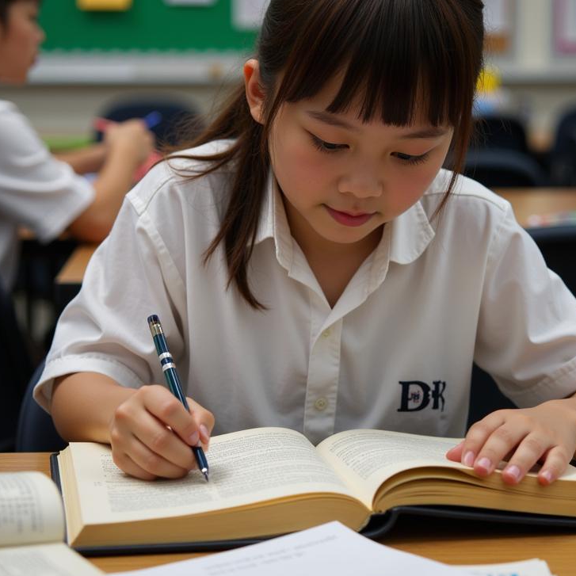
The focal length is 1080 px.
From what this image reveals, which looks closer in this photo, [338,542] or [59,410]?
[338,542]

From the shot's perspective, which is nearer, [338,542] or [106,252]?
[338,542]

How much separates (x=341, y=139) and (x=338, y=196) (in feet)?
0.23

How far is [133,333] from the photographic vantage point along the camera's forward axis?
1.22 metres

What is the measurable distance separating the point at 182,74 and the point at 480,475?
4.54 meters

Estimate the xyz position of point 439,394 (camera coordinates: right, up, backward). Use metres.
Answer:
(0.19, -0.13, -1.33)

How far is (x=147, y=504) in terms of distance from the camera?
2.83ft

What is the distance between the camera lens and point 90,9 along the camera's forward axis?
16.9 feet

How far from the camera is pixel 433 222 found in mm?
1307

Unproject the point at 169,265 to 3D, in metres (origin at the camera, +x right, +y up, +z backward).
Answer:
(-0.14, 0.03, -1.26)

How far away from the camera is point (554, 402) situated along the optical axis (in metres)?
1.13

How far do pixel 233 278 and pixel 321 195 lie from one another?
0.19 meters

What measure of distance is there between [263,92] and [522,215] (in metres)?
1.40

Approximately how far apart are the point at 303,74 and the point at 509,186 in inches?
75.7

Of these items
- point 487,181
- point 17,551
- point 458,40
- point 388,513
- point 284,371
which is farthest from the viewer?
point 487,181

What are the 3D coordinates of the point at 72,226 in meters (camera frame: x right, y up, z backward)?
(-0.45, 0.13, -2.27)

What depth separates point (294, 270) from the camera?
1.27 m

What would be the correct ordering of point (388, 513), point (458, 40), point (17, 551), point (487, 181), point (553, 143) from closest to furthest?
point (17, 551), point (388, 513), point (458, 40), point (487, 181), point (553, 143)

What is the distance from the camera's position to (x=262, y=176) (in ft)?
4.25

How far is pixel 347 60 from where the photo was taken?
106cm

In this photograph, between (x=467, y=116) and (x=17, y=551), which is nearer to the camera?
(x=17, y=551)

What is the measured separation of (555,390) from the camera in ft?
4.18

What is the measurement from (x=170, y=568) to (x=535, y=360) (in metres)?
0.64
